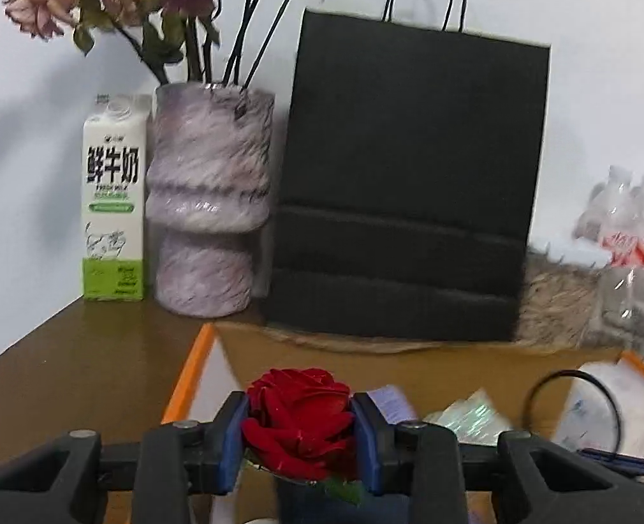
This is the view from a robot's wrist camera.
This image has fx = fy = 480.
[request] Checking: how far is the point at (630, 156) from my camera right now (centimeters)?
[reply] Approx. 53.6 centimeters.
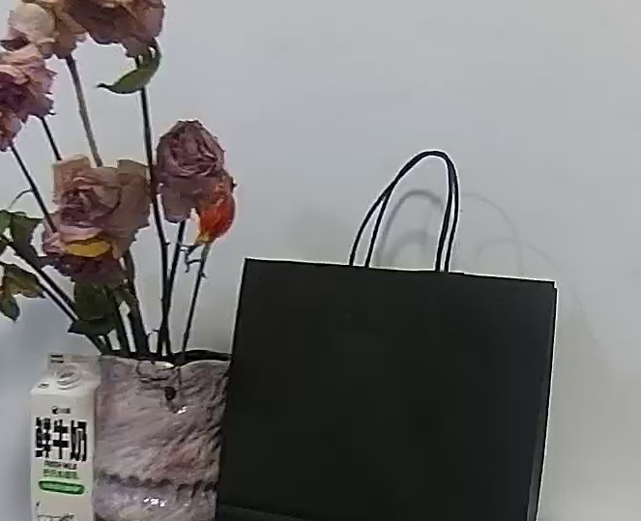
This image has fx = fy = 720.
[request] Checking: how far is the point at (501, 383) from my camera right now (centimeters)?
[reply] Approx. 48.5 centimeters.
